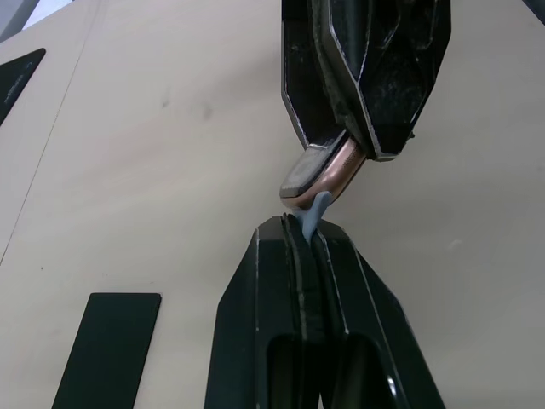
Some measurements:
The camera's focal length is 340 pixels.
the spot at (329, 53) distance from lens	7 centimetres
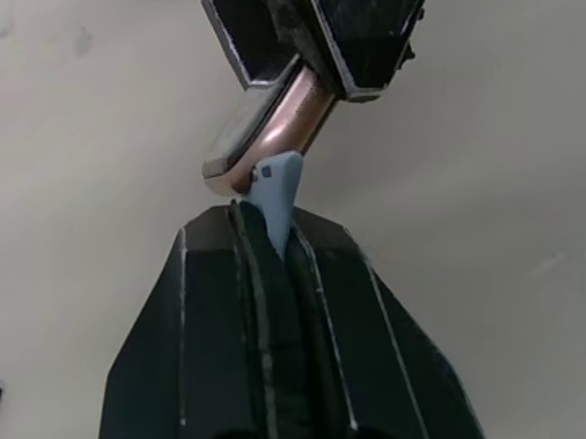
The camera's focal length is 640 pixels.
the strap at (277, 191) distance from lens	8 centimetres
